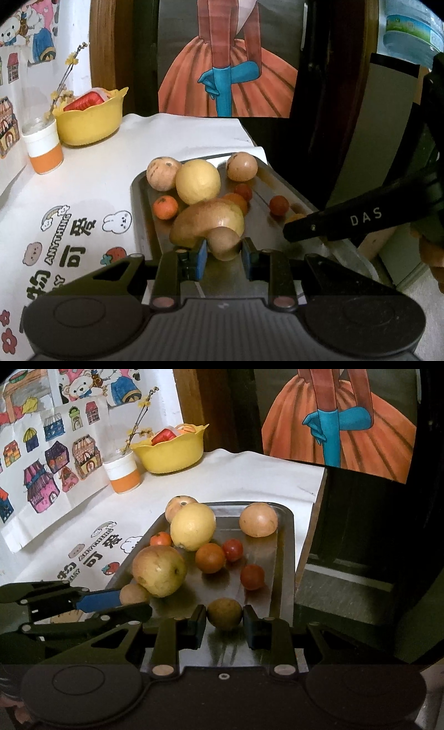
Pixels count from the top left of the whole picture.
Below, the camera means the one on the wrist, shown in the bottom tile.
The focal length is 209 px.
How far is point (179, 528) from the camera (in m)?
0.234
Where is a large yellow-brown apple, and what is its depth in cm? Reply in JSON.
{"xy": [159, 570], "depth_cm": 18.1}
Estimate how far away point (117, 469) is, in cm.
41.5
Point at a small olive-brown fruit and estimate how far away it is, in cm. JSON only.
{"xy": [225, 613], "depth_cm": 13.8}
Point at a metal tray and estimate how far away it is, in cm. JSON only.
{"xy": [290, 541], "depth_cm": 22.6}
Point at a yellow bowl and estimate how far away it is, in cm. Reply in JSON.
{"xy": [172, 452], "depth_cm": 43.5}
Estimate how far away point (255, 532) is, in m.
0.249
